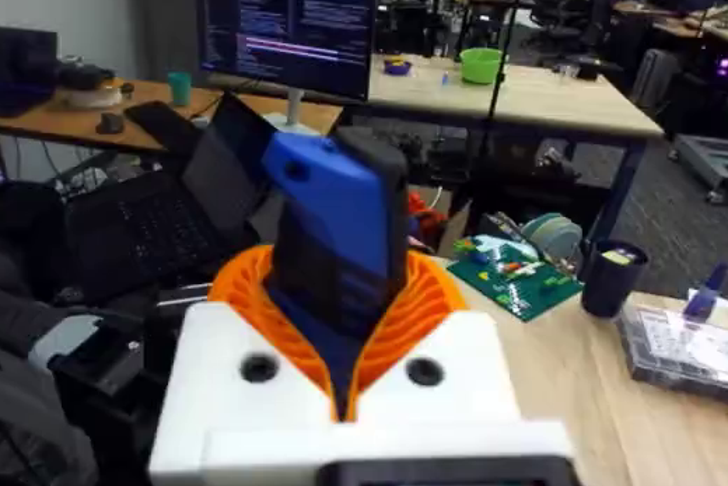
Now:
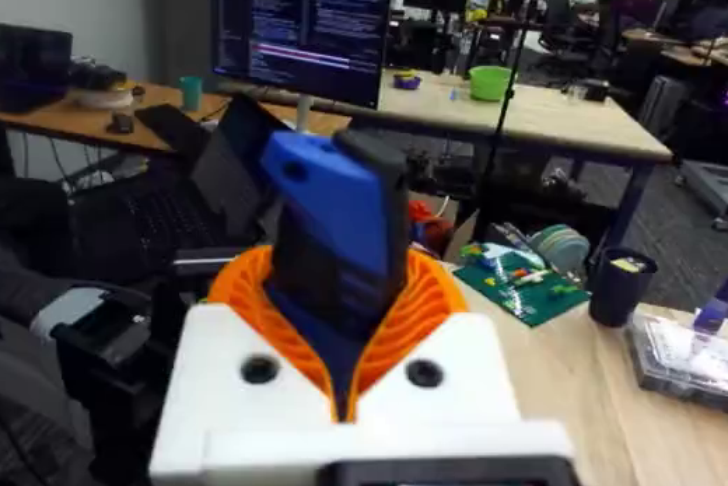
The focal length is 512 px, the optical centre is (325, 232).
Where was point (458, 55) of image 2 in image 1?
[449, 34]
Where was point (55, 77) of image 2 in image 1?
[41, 78]
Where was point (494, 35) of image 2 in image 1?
[484, 16]
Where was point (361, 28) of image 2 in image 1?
[349, 19]
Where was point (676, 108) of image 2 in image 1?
[669, 82]
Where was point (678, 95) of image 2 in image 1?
[670, 69]
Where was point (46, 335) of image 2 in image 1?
[44, 367]
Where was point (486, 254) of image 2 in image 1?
[480, 247]
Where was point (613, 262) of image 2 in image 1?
[604, 254]
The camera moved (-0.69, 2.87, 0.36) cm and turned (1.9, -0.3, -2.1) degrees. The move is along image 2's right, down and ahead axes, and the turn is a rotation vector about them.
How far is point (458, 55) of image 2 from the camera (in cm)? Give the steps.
Same point in image 1: (449, 34)
Lens distortion: small
Corrected for the turn = (449, 34) rotated by (-1.9, 0.3, 2.1) degrees = (457, 58)
Parallax in y = 58 - 55 = 3 px, too small to triangulate
Depth by eye: about 367.8 cm
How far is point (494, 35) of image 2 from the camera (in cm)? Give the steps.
Same point in image 1: (484, 16)
Lens distortion: small
Corrected for the turn = (484, 16) rotated by (-1.9, 0.3, 2.1) degrees = (492, 41)
Parallax in y = 41 - 35 = 6 px, too small to triangulate
Depth by eye: about 340.1 cm
